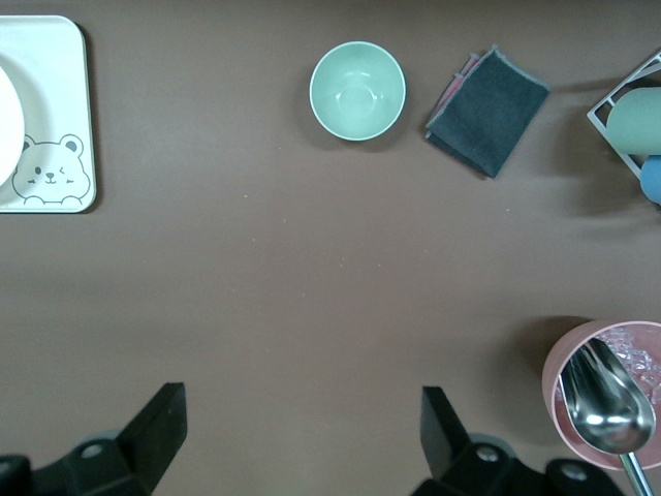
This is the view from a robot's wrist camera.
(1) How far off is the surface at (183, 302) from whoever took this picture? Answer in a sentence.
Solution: The distance between the lens and the surface at (183, 302) is 0.593 meters.
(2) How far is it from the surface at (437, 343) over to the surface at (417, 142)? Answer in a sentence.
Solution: The surface at (437, 343) and the surface at (417, 142) are 0.291 meters apart.
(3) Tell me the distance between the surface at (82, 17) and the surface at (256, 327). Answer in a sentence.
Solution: A straight line from the surface at (82, 17) to the surface at (256, 327) would be 0.499 meters long.
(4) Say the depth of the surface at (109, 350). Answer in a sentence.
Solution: In camera coordinates, the surface at (109, 350) has a depth of 0.605 meters.
